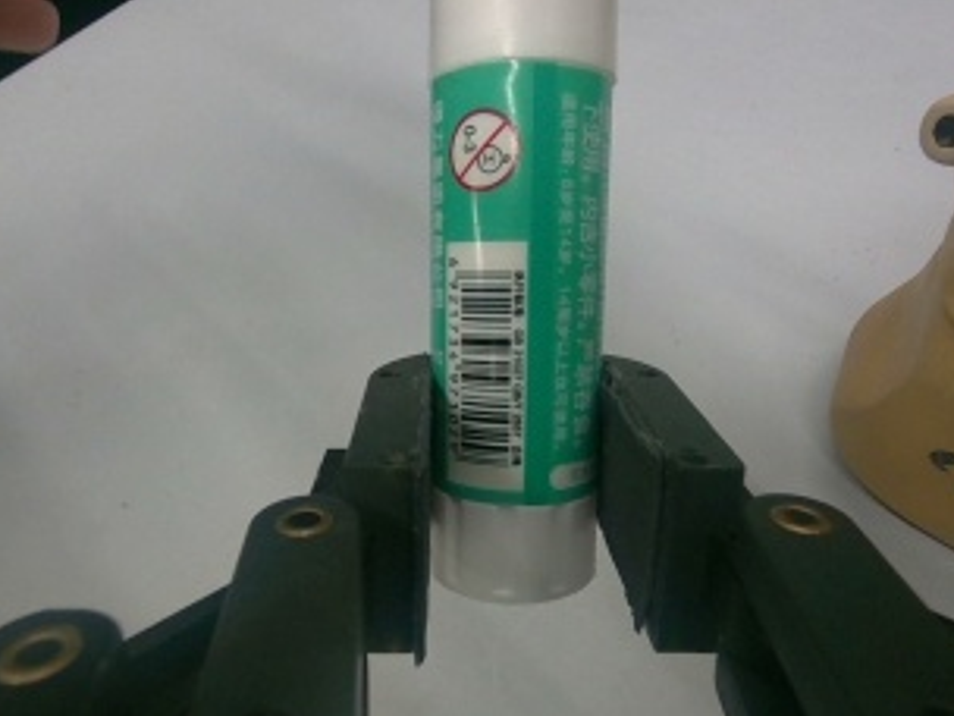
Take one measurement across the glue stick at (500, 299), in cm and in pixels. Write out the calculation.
Real size ≈ 2.2 cm
Endpoints: (434, 299), (600, 299)
Size in pixels = 600 - 434 = 166 px
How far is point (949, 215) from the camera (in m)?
0.20
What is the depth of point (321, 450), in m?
0.20
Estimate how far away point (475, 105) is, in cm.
8.3
